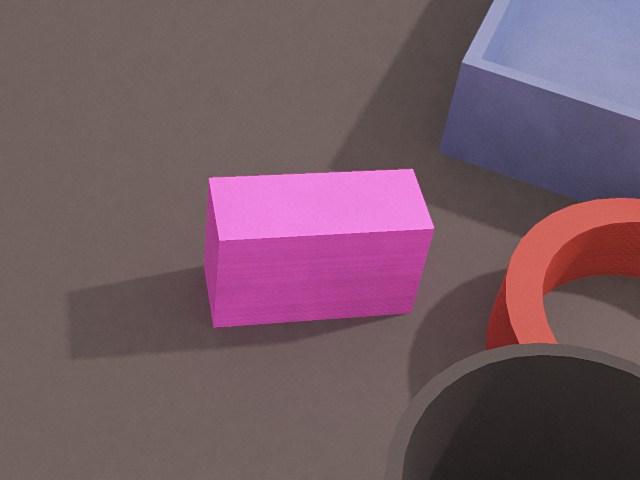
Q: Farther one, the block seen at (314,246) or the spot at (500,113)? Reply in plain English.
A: It would be the spot at (500,113).
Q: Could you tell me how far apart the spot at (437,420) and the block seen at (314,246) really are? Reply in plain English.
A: Looks like 9.3cm.
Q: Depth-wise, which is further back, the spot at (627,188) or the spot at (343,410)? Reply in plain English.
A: It would be the spot at (627,188).
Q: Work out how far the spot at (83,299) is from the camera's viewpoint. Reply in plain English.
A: It's 30.4cm away.
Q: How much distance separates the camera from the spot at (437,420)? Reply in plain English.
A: Maybe 20.1cm.
